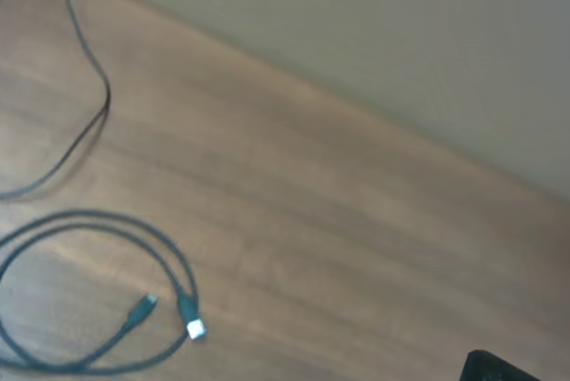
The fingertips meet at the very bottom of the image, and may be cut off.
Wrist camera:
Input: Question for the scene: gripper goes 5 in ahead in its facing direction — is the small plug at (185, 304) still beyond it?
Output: yes
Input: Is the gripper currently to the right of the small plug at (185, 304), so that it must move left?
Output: yes
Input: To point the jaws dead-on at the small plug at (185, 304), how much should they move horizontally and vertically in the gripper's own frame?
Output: left by 1.7 in, down by 7.9 in
